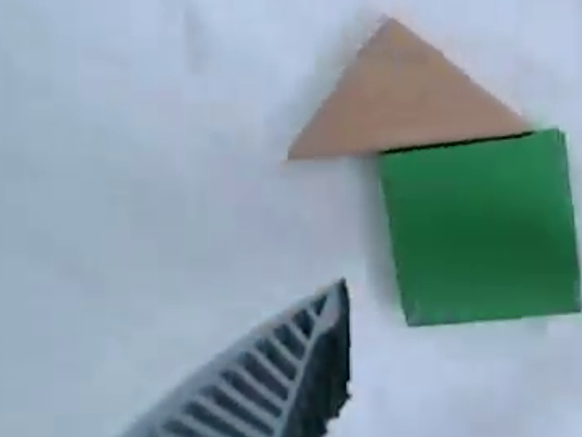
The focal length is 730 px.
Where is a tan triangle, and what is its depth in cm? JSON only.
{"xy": [402, 96], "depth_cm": 14.0}
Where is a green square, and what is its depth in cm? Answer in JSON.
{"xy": [483, 224], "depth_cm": 14.2}
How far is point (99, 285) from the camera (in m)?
0.161
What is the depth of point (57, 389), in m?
0.167
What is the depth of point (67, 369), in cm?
16.6
